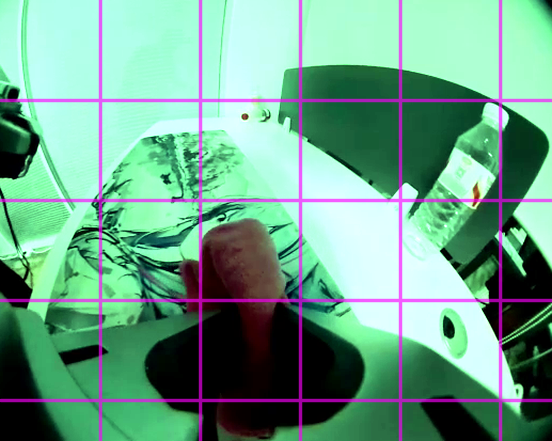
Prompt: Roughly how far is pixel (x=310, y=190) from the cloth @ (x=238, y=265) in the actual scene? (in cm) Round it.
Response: 22 cm

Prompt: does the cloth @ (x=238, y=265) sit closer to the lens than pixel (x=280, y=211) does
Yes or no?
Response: yes

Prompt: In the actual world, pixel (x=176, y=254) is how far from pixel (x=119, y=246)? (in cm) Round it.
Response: 8 cm

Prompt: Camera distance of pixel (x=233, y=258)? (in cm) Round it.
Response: 11 cm

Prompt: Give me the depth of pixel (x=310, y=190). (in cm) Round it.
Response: 29 cm

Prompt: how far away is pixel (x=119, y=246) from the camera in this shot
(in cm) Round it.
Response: 13 cm

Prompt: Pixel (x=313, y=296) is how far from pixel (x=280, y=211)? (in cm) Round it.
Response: 12 cm

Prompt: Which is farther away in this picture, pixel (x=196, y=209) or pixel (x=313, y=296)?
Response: pixel (x=196, y=209)

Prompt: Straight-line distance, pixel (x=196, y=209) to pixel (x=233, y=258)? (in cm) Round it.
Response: 13 cm

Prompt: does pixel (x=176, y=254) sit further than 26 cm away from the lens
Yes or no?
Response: no

